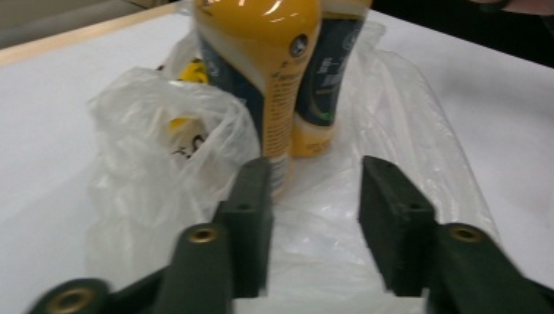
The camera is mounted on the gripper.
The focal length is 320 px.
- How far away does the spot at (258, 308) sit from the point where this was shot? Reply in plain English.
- 16.9 cm.
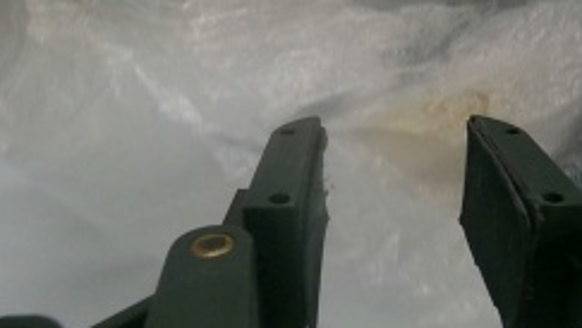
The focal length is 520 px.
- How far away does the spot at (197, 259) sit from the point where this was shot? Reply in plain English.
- 6.8 cm.
